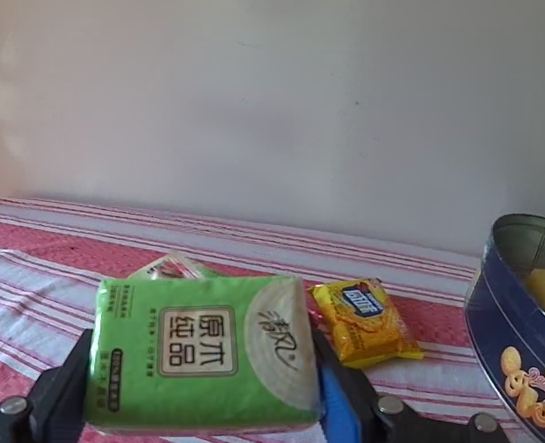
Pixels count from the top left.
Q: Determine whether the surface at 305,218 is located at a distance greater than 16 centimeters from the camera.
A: yes
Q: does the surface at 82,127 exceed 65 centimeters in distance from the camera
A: no
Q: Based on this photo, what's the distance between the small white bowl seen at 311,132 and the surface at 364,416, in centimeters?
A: not in this picture
